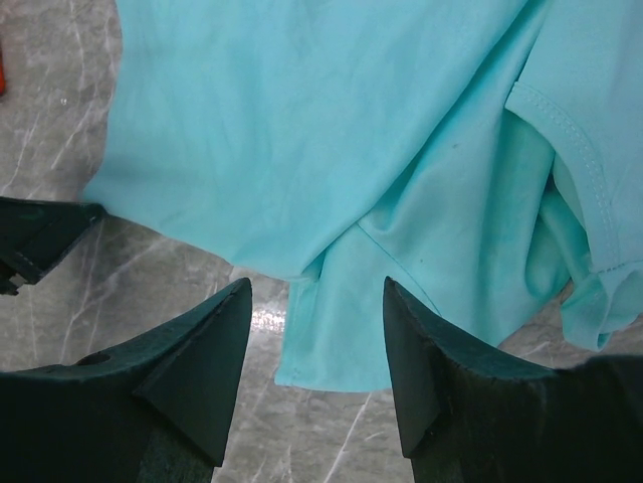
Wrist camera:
range to the point at (620,408) (mm) = 32
the point at (598,91) distance from lens (mm) = 214
3D distance between the point at (547,153) and the point at (504,405) (mm) = 225
